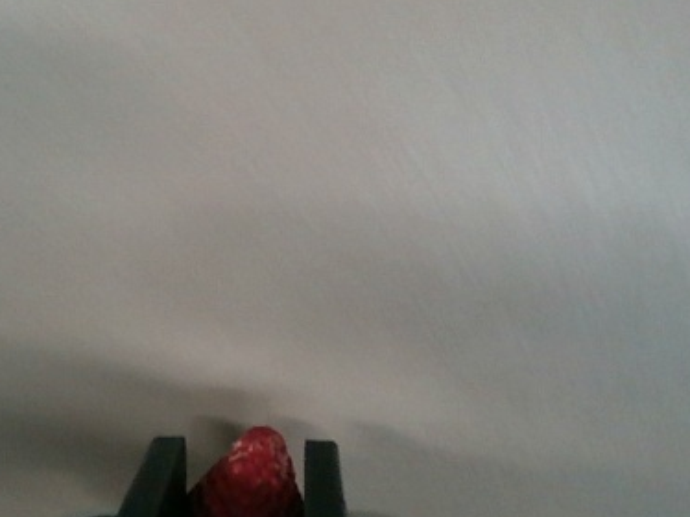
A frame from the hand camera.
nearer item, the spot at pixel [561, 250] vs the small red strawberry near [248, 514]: the small red strawberry near [248, 514]
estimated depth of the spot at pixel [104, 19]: 15.3 cm
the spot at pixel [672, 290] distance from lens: 18.6 cm
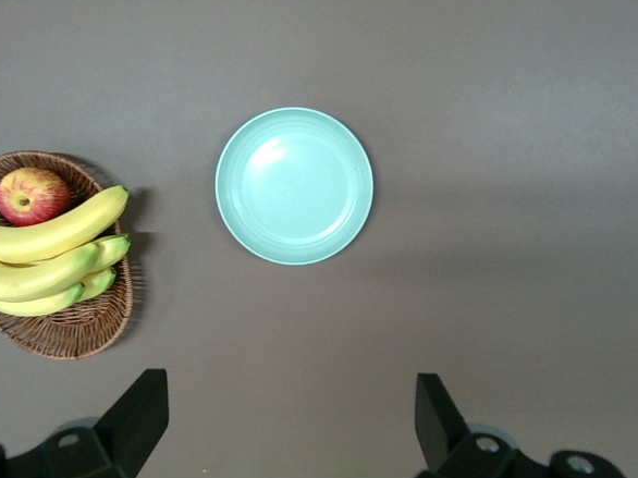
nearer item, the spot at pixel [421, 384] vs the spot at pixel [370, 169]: the spot at pixel [421, 384]
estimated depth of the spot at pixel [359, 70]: 52.8 cm
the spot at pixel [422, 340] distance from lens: 60.1 cm
